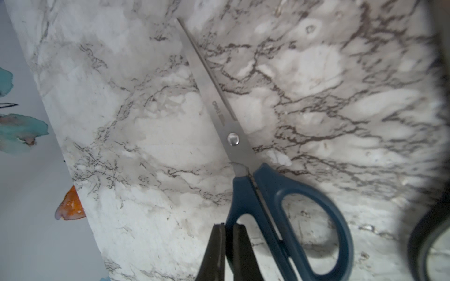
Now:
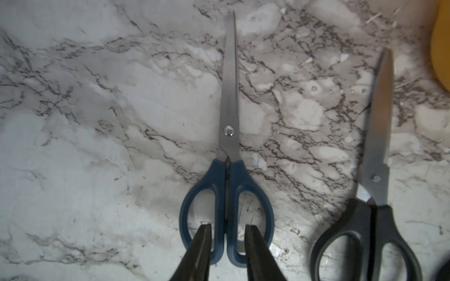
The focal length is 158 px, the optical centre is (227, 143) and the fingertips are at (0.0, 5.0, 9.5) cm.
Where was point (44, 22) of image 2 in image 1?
[85, 124]
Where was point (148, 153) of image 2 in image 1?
[178, 190]
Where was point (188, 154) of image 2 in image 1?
[207, 178]
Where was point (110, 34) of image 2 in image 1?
[115, 107]
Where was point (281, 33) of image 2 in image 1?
out of view
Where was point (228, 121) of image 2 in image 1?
[227, 130]
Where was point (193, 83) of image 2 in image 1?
[181, 110]
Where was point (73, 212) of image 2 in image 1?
[155, 250]
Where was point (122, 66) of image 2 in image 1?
[131, 127]
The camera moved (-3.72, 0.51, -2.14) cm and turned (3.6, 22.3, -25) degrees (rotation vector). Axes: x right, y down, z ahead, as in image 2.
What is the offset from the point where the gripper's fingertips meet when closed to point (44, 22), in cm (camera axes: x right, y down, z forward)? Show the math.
In image 1: (85, 124)
Lens distortion: small
Without the rotation = (85, 124) rotated by (-3.6, -22.3, 25) degrees = (-47, 13)
Disparity in x = -47 - 44 = -91 px
Pixels from centre = -47 - 227 = -274 px
Depth = (focal length * move right - pixels from centre * move ahead) / disparity = (158 * (-3.72) - (-274) * (-2.14)) / (-91) = (-587.76 - 586.36) / (-91) = -1174.12 / (-91) = 12.9 cm
Right of the camera ≈ -14.9 cm
Down from the camera ≈ -9.3 cm
Offset = (right, down, depth) - fingertips = (-14.9, -9.3, 12.9) - (0.0, 5.0, 9.5) = (-14.9, -14.3, 3.4) cm
Would the fingertips close on that exact spot? no
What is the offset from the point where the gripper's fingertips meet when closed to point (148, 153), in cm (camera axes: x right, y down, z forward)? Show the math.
In image 1: (178, 190)
Lens distortion: small
Without the rotation = (178, 190) rotated by (-3.6, -22.3, 25) degrees = (72, 166)
Disparity in x = 72 - 148 = -76 px
Pixels from centre = 72 - 227 = -155 px
Depth = (focal length * move right - pixels from centre * move ahead) / disparity = (158 * (-3.72) - (-155) * (-2.14)) / (-76) = (-587.76 - 331.7) / (-76) = -919.46 / (-76) = 12.1 cm
Right of the camera = (x - centre x) * depth / focal length = (148 - 227) * 12.1 / 158 = -6.0 cm
Down from the camera = (y - centre y) * depth / focal length = (153 - 143) * 12.1 / 158 = 0.8 cm
Offset = (right, down, depth) - fingertips = (-6.0, 0.8, 12.1) - (0.0, 5.0, 9.5) = (-6.0, -4.2, 2.6) cm
Would the fingertips close on that exact spot? no
